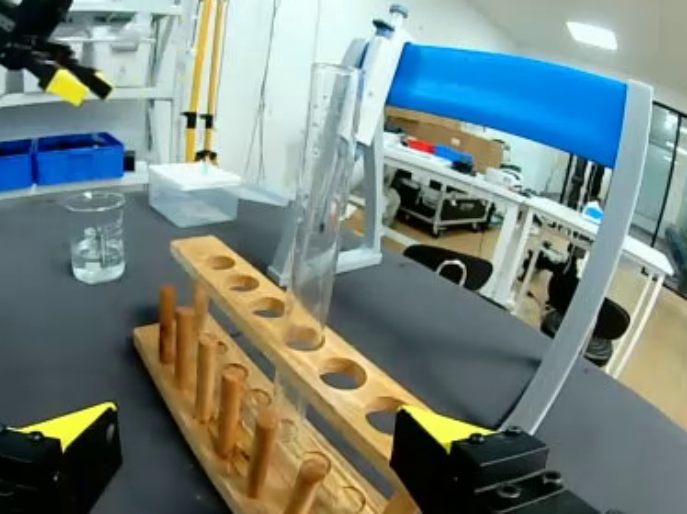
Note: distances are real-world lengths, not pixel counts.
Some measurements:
The distance of point (186, 101) from point (236, 167) is about 928 mm.
In terms of distance to the camera, between point (63, 388) and point (186, 101) the larger belongs to point (186, 101).
Point (63, 388) and point (370, 234) sit about 388 mm from each other.
Of point (370, 234) and point (35, 133), the one nearer the lens is point (370, 234).
The distance separating point (449, 347) and point (35, 133) is roughly 2281 mm.
